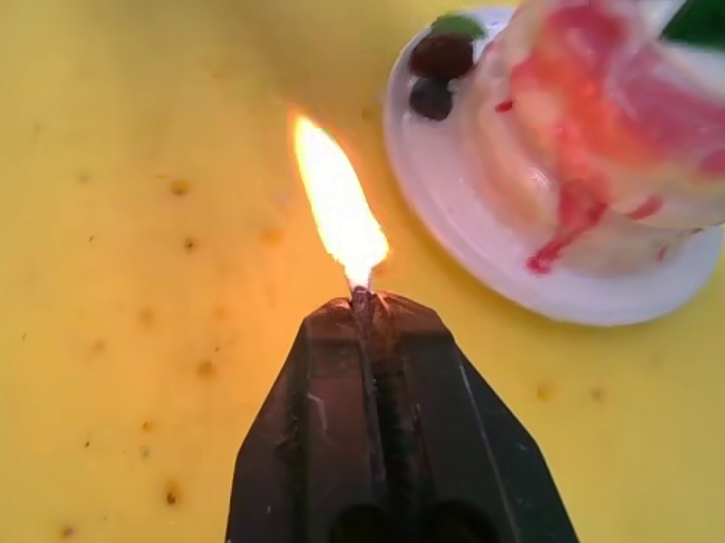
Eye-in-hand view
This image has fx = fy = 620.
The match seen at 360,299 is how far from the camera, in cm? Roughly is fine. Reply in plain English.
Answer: From the viewpoint of this photo, the match seen at 360,299 is 9 cm away.
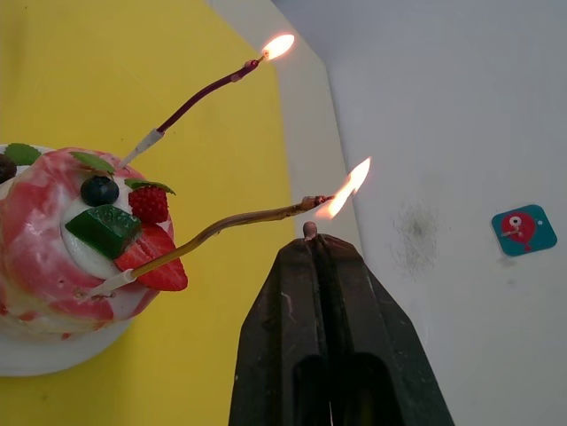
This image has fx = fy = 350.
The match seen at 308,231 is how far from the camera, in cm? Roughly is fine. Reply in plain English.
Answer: From the viewpoint of this photo, the match seen at 308,231 is 10 cm away.
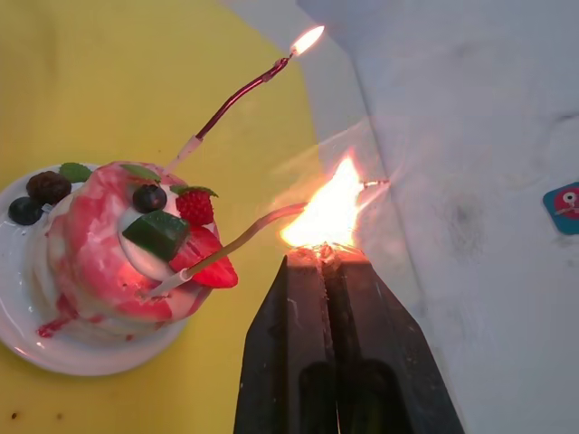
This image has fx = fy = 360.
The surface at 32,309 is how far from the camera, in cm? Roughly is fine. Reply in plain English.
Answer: From the viewpoint of this photo, the surface at 32,309 is 17 cm away.
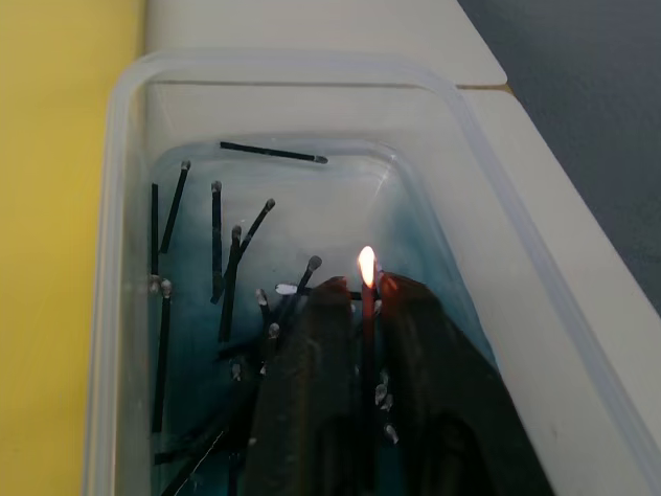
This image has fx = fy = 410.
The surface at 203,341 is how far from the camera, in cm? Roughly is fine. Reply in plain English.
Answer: From the viewpoint of this photo, the surface at 203,341 is 14 cm away.
